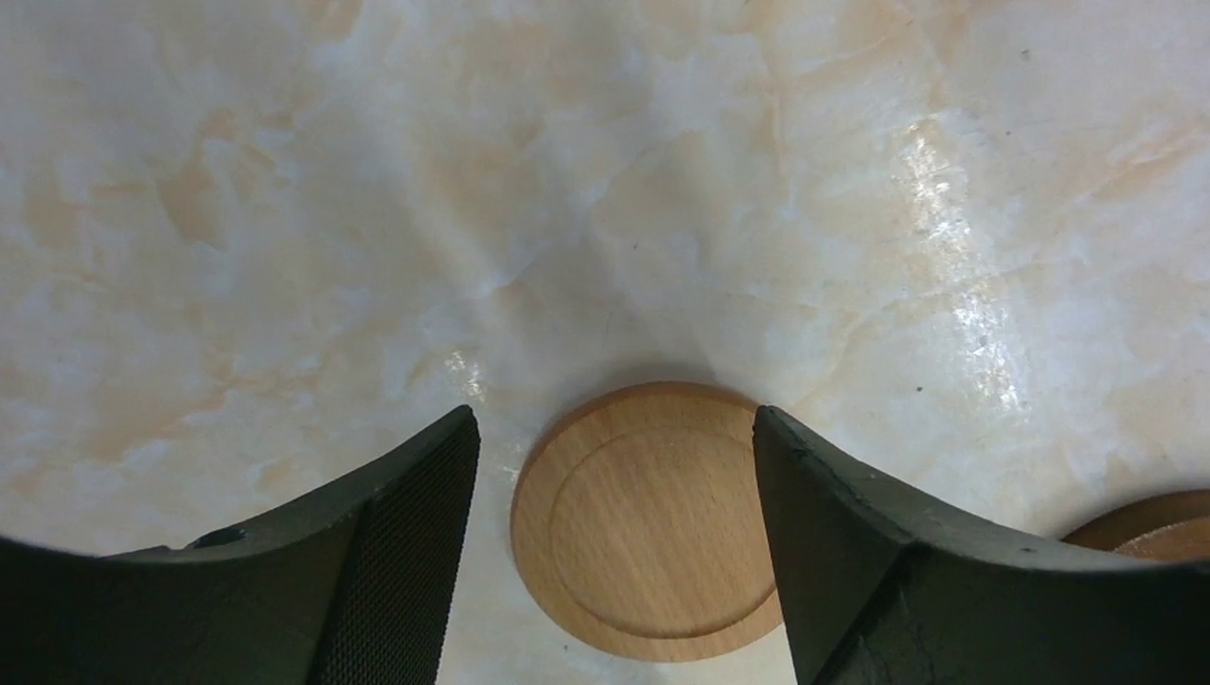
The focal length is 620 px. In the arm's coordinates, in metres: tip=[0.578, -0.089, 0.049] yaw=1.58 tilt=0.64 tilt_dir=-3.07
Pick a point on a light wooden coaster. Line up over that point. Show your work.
Light wooden coaster: at (641, 545)
Spot straight below the gripper: (617, 400)
Offset right in the image ≈ 0.008 m
Offset up in the image ≈ -0.046 m
Image right, in the arm's axes = (cos(yaw), sin(yaw)) = (cos(1.58), sin(1.58)) = (-0.009, 1.000)
Image up, in the arm's axes = (-sin(yaw), cos(yaw)) = (-1.000, -0.009)
Move = offset right × image right + offset up × image up = 0.008 × (-0.009, 1.000) + (-0.046) × (-1.000, -0.009) = (0.046, 0.008) m
Goal = tip + move = (0.578, -0.089) + (0.046, 0.008) = (0.624, -0.081) m
Length of the move = √(0.046² + 0.008²) = 0.047 m
Already lined up (within 0.02 m)? 0.047 ≥ 0.02, so no
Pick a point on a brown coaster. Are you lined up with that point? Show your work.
Brown coaster: at (1157, 528)
Spot straight below the gripper: (617, 400)
Offset right in the image ≈ 0.148 m
Offset up in the image ≈ -0.033 m
Image right, in the arm's axes = (cos(yaw), sin(yaw)) = (cos(1.58), sin(1.58)) = (-0.009, 1.000)
Image up, in the arm's axes = (-sin(yaw), cos(yaw)) = (-1.000, -0.009)
Move = offset right × image right + offset up × image up = 0.148 × (-0.009, 1.000) + (-0.033) × (-1.000, -0.009) = (0.032, 0.148) m
Goal = tip + move = (0.578, -0.089) + (0.032, 0.148) = (0.610, 0.059) m
Length of the move = √(0.032² + 0.148²) = 0.151 m
Lined up (within 0.02 m)? 0.151 ≥ 0.02, so no
